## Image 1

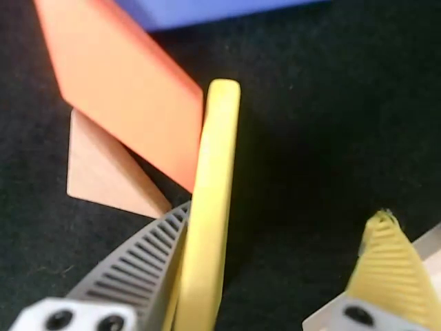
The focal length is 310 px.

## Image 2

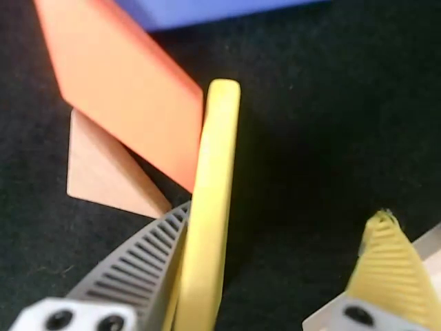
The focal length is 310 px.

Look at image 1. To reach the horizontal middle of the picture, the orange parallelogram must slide right.
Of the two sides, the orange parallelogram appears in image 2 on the left.
